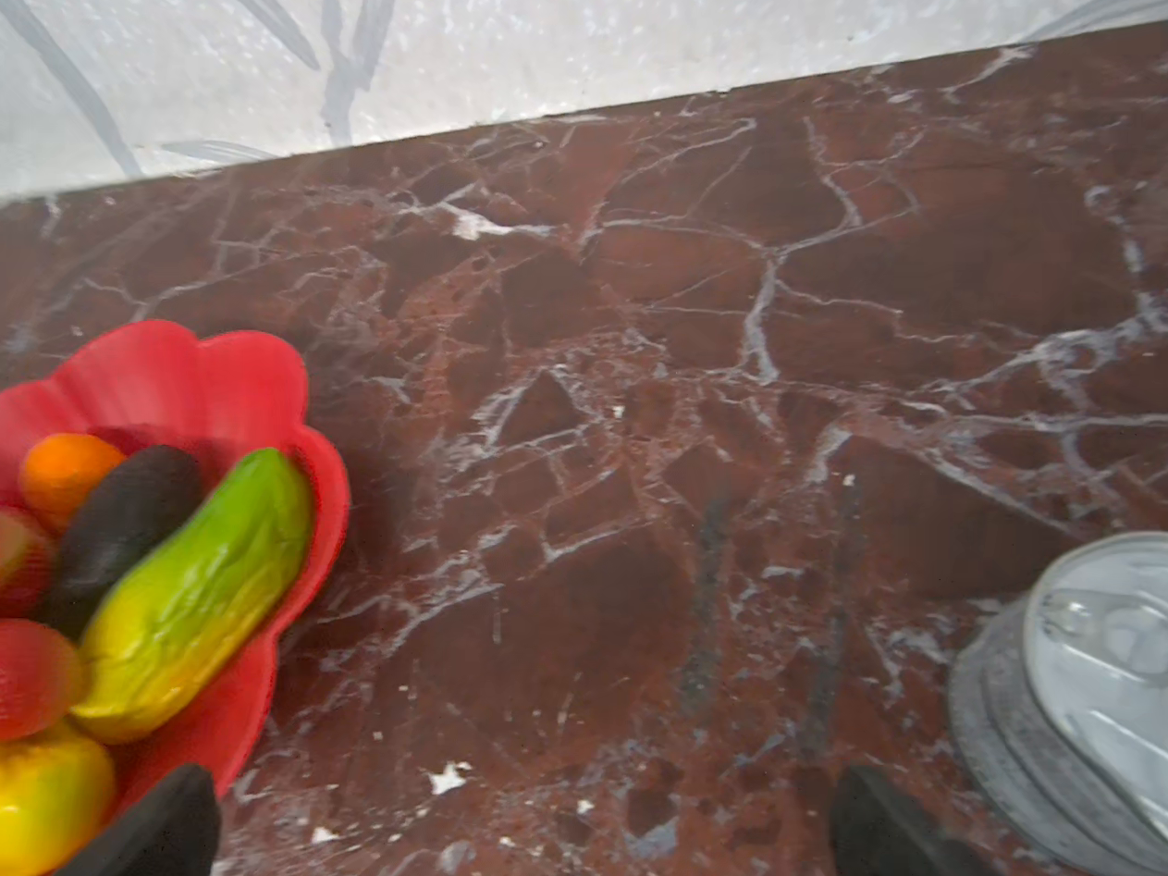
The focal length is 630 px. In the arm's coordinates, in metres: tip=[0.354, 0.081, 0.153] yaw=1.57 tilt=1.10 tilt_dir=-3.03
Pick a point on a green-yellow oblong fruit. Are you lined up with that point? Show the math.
Green-yellow oblong fruit: pixel (190, 603)
Going straight down, the gripper lands at: (604, 855)
Error right in the picture ≈ -0.152 m
Error up in the picture ≈ 0.080 m
Picture right, in the arm's axes = (cos(yaw), sin(yaw)) = (cos(1.57), sin(1.57)) = (0.001, 1.000)
Picture up, in the arm's axes = (-sin(yaw), cos(yaw)) = (-1.000, 0.001)
Move = error right * picture right + error up * picture up = -0.152 * (0.001, 1.000) + 0.080 * (-1.000, 0.001) = (-0.080, -0.152) m
Goal = tip + move = (0.354, 0.081) + (-0.080, -0.152) = (0.274, -0.071) m
Length of the move = sqrt((-0.080)^2 + (-0.152)^2) = 0.172 m
Lined up (within 0.02 m)? 0.172 >= 0.02, so no
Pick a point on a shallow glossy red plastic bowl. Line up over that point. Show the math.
Shallow glossy red plastic bowl: pixel (215, 395)
Going straight down, the gripper lands at: (604, 855)
Error right in the picture ≈ -0.179 m
Error up in the picture ≈ 0.190 m
Picture right, in the arm's axes = (cos(yaw), sin(yaw)) = (cos(1.57), sin(1.57)) = (0.001, 1.000)
Picture up, in the arm's axes = (-sin(yaw), cos(yaw)) = (-1.000, 0.001)
Move = error right * picture right + error up * picture up = -0.179 * (0.001, 1.000) + 0.190 * (-1.000, 0.001) = (-0.190, -0.179) m
Goal = tip + move = (0.354, 0.081) + (-0.190, -0.179) = (0.164, -0.098) m
Length of the move = sqrt((-0.190)^2 + (-0.179)^2) = 0.261 m
Lined up before moving (within 0.02 m)? 0.261 >= 0.02, so no
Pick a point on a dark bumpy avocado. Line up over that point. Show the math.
Dark bumpy avocado: pixel (147, 495)
Going straight down, the gripper lands at: (604, 855)
Error right in the picture ≈ -0.195 m
Error up in the picture ≈ 0.134 m
Picture right, in the arm's axes = (cos(yaw), sin(yaw)) = (cos(1.57), sin(1.57)) = (0.001, 1.000)
Picture up, in the arm's axes = (-sin(yaw), cos(yaw)) = (-1.000, 0.001)
Move = error right * picture right + error up * picture up = -0.195 * (0.001, 1.000) + 0.134 * (-1.000, 0.001) = (-0.134, -0.195) m
Goal = tip + move = (0.354, 0.081) + (-0.134, -0.195) = (0.220, -0.114) m
Length of the move = sqrt((-0.134)^2 + (-0.195)^2) = 0.237 m
Lined up before moving (within 0.02 m)? 0.237 >= 0.02, so no
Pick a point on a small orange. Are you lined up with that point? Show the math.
Small orange: pixel (67, 461)
Going straight down, the gripper lands at: (604, 855)
Error right in the picture ≈ -0.243 m
Error up in the picture ≈ 0.156 m
Picture right, in the arm's axes = (cos(yaw), sin(yaw)) = (cos(1.57), sin(1.57)) = (0.001, 1.000)
Picture up, in the arm's axes = (-sin(yaw), cos(yaw)) = (-1.000, 0.001)
Move = error right * picture right + error up * picture up = -0.243 * (0.001, 1.000) + 0.156 * (-1.000, 0.001) = (-0.156, -0.243) m
Goal = tip + move = (0.354, 0.081) + (-0.156, -0.243) = (0.198, -0.162) m
Length of the move = sqrt((-0.156)^2 + (-0.243)^2) = 0.289 m
Lined up (within 0.02 m)? 0.289 >= 0.02, so no
